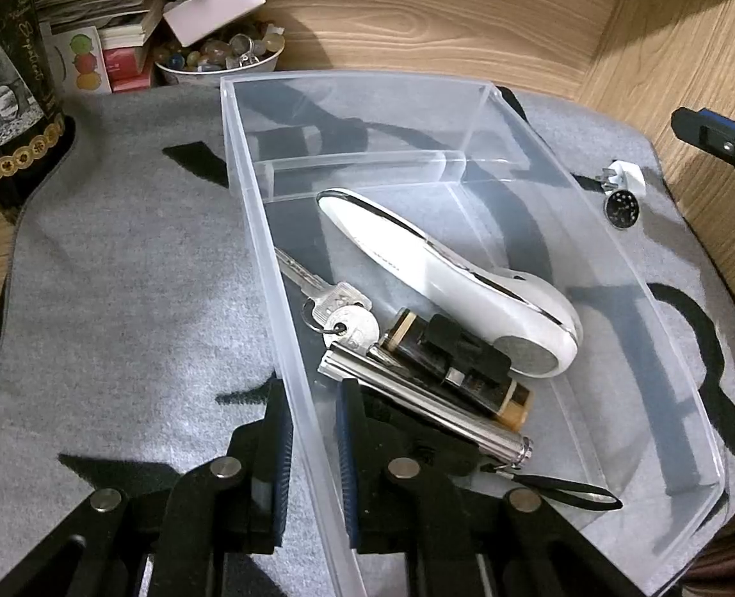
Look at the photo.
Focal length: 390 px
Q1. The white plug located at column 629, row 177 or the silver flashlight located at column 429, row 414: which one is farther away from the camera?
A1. white plug

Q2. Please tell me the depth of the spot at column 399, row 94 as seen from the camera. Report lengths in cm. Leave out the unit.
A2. 20

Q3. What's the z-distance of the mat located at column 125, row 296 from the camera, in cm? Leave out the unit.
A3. 17

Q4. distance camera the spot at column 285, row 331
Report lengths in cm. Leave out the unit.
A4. 10

